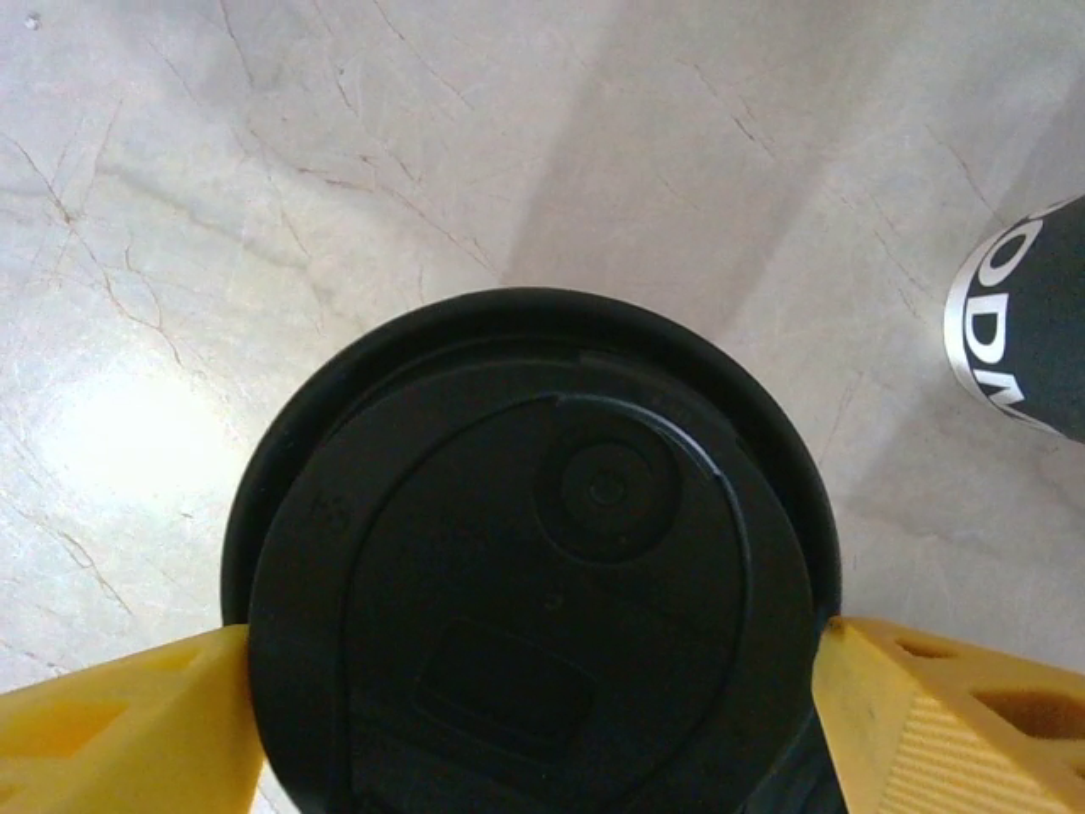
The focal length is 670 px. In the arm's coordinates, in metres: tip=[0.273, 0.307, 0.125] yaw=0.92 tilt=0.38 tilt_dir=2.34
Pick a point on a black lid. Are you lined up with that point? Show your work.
Black lid: at (536, 592)
Going straight down, the gripper lands at: (545, 660)
Offset right in the picture ≈ -0.002 m
Offset up in the picture ≈ 0.012 m
Picture right, in the arm's axes = (cos(yaw), sin(yaw)) = (cos(0.92), sin(0.92)) = (0.606, 0.796)
Picture up, in the arm's axes = (-sin(yaw), cos(yaw)) = (-0.796, 0.606)
Move = offset right * picture right + offset up * picture up = -0.002 * (0.606, 0.796) + 0.012 * (-0.796, 0.606) = (-0.011, 0.006) m
Goal = tip + move = (0.273, 0.307) + (-0.011, 0.006) = (0.262, 0.313) m
Length of the move = sqrt((-0.011)^2 + 0.006^2) = 0.013 m
Lined up (within 0.02 m)? 0.013 < 0.02, so yes
